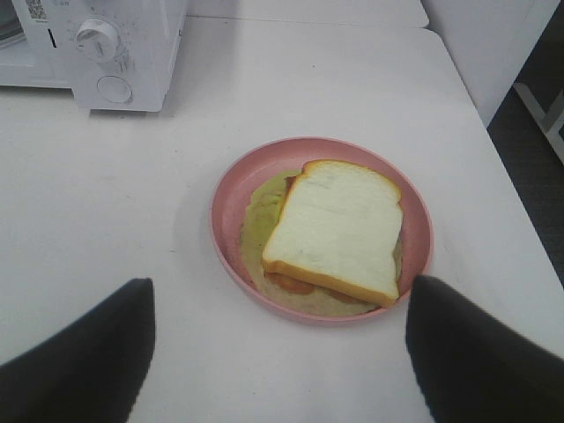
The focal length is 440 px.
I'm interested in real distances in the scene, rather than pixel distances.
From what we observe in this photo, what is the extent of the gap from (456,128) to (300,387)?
376 millimetres

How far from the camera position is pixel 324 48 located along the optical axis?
649mm

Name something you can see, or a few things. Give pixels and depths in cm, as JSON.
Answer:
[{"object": "sandwich", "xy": [335, 229], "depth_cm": 37.6}, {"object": "round pink plate", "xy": [231, 189], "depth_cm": 44.1}]

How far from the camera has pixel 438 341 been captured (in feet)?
0.335

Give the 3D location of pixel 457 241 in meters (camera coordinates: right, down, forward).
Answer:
(0.176, 0.046, 0.443)

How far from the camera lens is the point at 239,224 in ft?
1.391

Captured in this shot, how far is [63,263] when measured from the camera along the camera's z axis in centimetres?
39.7

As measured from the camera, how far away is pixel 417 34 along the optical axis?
2.267 feet

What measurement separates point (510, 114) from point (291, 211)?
1643 millimetres

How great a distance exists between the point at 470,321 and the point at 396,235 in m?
0.290

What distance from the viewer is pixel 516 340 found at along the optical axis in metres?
0.086

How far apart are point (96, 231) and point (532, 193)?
144.6cm

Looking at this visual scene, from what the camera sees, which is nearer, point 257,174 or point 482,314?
point 482,314

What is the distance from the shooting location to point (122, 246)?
0.411m

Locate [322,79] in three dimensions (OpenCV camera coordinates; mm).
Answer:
(55, -156, 598)

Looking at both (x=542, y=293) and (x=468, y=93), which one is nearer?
(x=542, y=293)

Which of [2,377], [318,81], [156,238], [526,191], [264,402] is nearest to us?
[2,377]

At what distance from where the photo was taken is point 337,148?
18.78 inches
